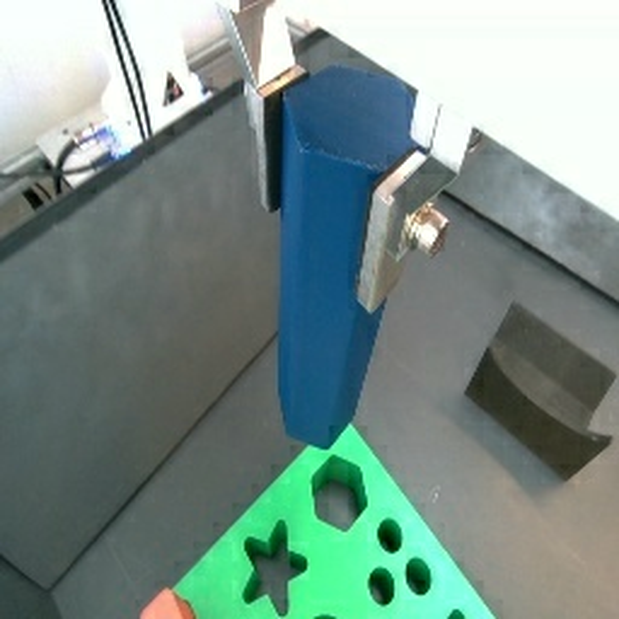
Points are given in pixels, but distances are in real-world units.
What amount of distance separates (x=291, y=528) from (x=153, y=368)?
0.621 feet

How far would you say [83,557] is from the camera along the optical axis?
0.367 metres

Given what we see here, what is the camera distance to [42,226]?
34.3 centimetres

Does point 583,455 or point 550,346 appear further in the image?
point 550,346

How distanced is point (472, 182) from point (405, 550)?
1.423ft

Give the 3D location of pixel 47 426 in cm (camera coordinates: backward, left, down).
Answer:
(-34.5, 23.5, 7.9)

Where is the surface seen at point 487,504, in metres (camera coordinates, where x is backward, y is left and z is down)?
(-0.385, -0.190, 0.148)

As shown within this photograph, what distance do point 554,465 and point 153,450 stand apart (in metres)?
0.423

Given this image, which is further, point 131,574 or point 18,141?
point 18,141

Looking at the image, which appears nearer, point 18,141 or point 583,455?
point 583,455

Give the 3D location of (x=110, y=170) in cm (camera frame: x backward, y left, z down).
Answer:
(-37.6, 19.2, -10.6)

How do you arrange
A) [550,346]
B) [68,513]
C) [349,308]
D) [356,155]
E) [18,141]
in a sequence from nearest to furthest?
[356,155] < [349,308] < [68,513] < [550,346] < [18,141]

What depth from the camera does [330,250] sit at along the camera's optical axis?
0.137 m

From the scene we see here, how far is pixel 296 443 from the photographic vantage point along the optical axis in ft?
1.373

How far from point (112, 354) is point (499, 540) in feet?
1.334

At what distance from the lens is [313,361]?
0.573ft

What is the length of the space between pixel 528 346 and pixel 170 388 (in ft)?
1.373

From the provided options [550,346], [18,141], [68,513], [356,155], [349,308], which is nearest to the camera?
[356,155]

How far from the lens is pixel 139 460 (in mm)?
392

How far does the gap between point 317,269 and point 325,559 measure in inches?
9.55

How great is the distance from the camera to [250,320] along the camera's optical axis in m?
0.461

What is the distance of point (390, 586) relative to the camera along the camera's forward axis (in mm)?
320

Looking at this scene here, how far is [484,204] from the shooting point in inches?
22.42
